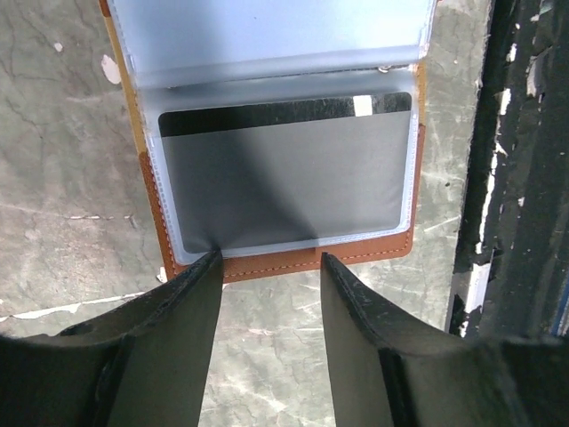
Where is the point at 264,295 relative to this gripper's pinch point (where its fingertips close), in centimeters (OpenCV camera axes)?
(-0.3, 1.8, 2.0)

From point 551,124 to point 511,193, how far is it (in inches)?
1.29

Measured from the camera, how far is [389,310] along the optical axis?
90 mm

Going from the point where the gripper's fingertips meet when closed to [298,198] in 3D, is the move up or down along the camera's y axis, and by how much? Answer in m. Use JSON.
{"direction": "up", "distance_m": 0.024}

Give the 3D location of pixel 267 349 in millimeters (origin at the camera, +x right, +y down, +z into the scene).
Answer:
(-8, 64, 182)

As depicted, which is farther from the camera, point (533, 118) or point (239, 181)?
point (533, 118)

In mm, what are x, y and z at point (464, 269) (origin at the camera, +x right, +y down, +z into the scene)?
(89, 28, 189)

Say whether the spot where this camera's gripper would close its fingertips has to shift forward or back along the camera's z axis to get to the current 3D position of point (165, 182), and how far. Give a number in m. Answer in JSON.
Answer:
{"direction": "back", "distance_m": 0.020}

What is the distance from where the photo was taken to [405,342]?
6.8 cm

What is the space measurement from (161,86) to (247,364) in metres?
0.130

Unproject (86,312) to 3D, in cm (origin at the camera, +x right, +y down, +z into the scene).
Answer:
(-7.9, 4.0, 15.3)

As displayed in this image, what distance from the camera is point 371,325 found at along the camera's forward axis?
3.13 inches

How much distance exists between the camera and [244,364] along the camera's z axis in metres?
0.183

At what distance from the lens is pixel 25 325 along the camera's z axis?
0.149 metres

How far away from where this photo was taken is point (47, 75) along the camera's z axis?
11.7 centimetres

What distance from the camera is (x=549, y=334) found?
221mm

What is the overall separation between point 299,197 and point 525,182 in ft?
0.361

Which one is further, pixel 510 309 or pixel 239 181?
pixel 510 309

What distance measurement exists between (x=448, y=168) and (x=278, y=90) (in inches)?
3.30

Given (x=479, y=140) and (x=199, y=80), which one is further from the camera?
(x=479, y=140)

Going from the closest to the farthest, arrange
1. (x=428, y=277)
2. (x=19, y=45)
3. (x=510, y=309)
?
(x=19, y=45) → (x=428, y=277) → (x=510, y=309)

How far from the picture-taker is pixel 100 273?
0.484ft

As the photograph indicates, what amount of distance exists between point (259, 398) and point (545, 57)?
0.655 ft

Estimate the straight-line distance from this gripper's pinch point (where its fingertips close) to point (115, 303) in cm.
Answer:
6.6

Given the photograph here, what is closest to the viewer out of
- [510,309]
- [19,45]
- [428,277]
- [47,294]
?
[19,45]

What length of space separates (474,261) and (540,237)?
37mm

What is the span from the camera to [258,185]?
0.137 m
